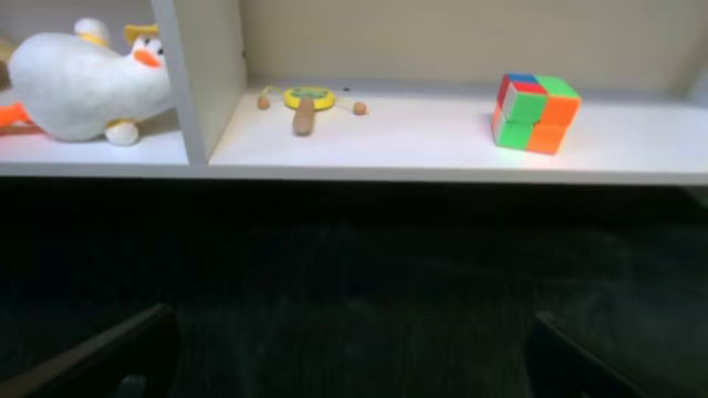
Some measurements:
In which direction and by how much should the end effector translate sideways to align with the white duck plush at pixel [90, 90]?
left: 17.8 cm

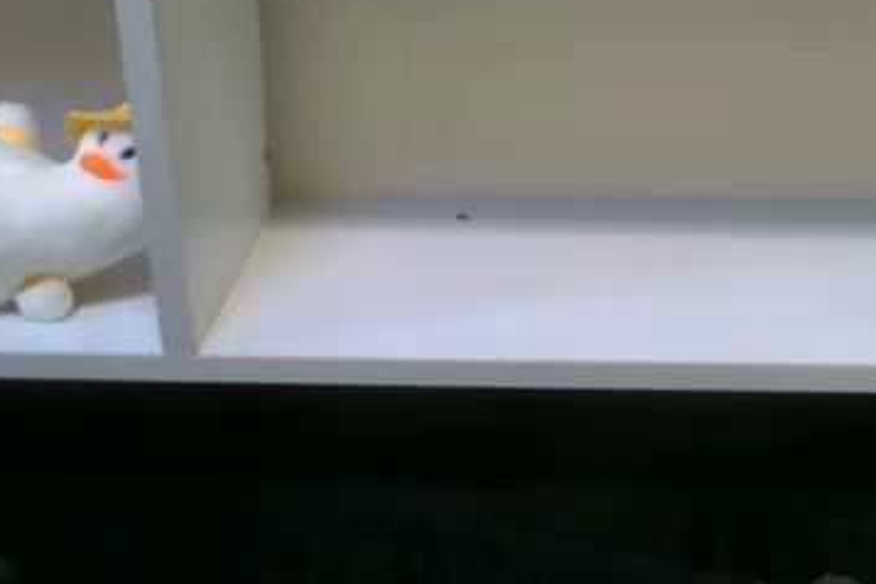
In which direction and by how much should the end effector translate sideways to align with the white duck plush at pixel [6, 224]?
left: 15.7 cm

